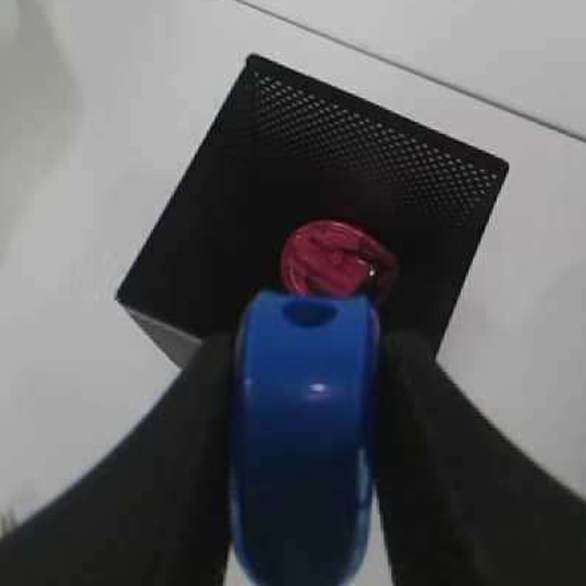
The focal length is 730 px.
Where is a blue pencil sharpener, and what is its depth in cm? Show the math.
Position in the image: (304, 429)
Endpoints: (231, 436), (371, 443)
Span in pixels = sqrt((371 - 231)^2 + (443 - 436)^2) = 140 px
Actual span: about 1.9 cm
Distance from the camera = focal length * actual span / span in pixels = 730 * 1.9 / 140 = 9.9 cm
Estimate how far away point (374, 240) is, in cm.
26.3
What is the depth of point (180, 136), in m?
0.30
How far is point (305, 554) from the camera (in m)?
0.10
